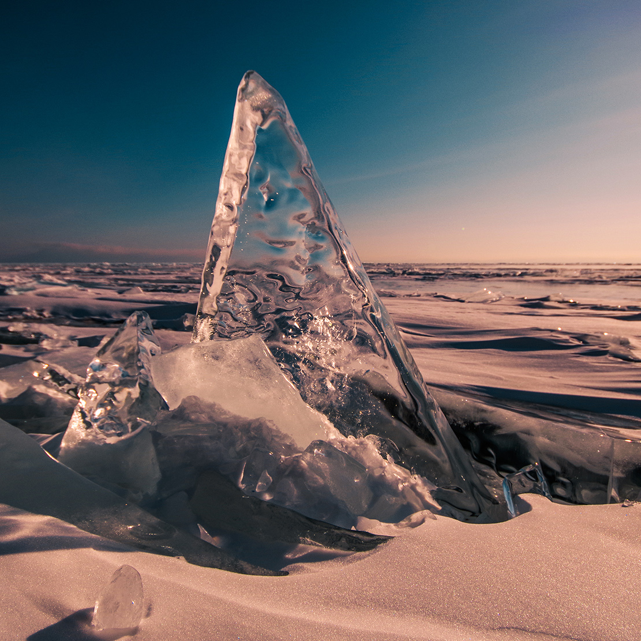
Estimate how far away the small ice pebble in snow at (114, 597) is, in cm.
45.6
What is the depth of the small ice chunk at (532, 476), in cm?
97.6
